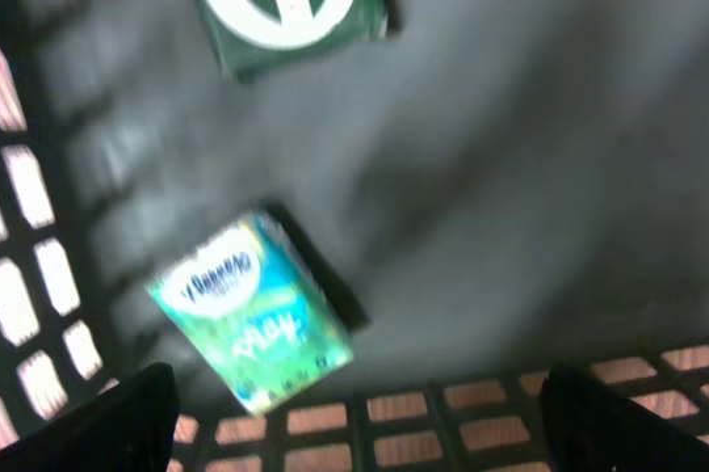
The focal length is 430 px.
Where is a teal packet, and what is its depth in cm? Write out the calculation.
Pixel: (238, 294)
Edges: (204, 243), (303, 388)
Size in pixels = sqrt((303 - 204)**2 + (388 - 243)**2) = 176 px
Actual size ~ 7.3 cm
Depth = focal length * actual size / size in pixels = 430 * 7.3 / 176 = 17.8 cm
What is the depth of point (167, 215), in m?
0.179
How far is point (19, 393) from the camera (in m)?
0.139
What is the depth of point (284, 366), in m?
0.176
